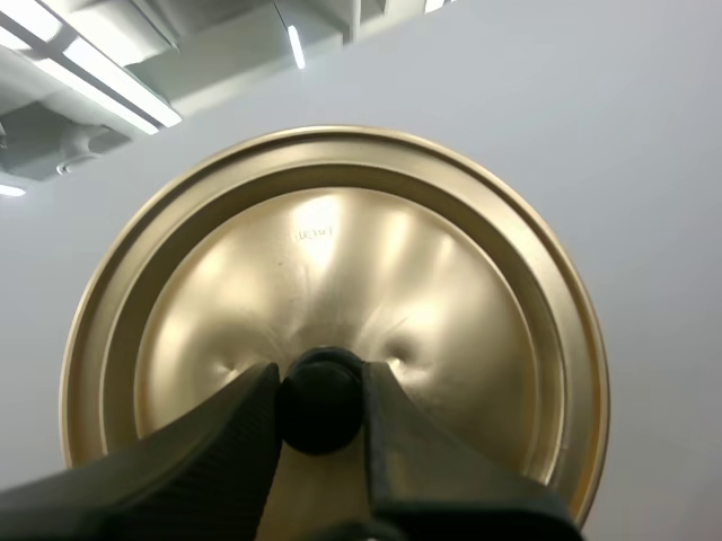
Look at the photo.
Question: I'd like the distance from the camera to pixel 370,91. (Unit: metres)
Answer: Estimated at 0.425 metres.

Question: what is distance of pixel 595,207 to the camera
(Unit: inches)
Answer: Its depth is about 16.1 inches.

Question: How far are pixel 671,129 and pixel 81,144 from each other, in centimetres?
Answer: Roughly 116.2 centimetres in a straight line.

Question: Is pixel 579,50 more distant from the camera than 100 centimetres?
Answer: no

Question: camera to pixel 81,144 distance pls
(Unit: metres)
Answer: Approximately 1.032 metres.

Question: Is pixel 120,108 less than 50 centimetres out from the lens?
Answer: no

